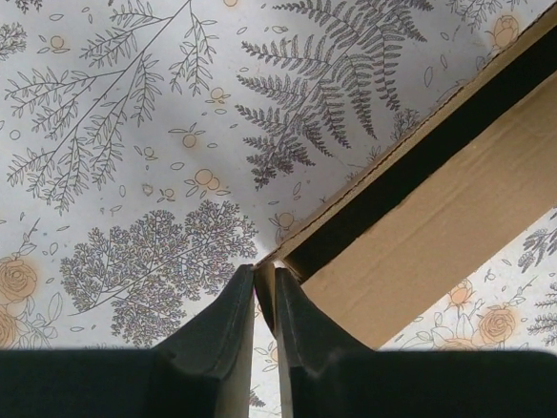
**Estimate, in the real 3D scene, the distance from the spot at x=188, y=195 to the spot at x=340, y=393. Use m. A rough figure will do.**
0.23 metres.

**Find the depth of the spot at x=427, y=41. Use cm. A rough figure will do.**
26 centimetres.

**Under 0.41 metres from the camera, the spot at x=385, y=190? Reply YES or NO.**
YES.

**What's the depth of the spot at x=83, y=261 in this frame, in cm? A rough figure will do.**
26 centimetres.

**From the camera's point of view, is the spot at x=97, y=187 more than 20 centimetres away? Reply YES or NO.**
YES.

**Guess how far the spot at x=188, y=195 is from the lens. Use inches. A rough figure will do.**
10 inches.

